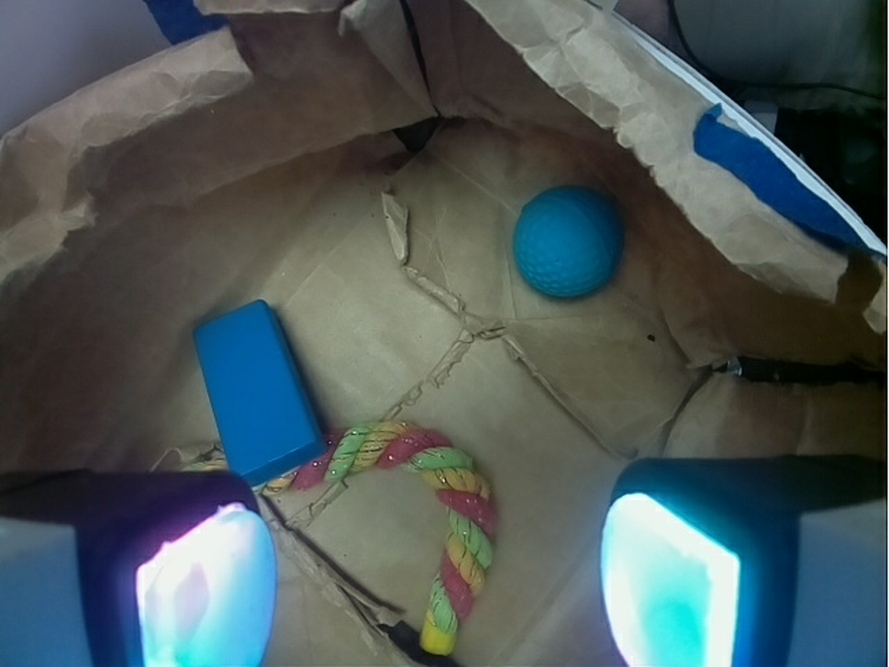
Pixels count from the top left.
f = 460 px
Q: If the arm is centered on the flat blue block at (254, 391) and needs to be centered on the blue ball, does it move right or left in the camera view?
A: right
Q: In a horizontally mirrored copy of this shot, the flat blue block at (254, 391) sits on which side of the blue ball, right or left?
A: right
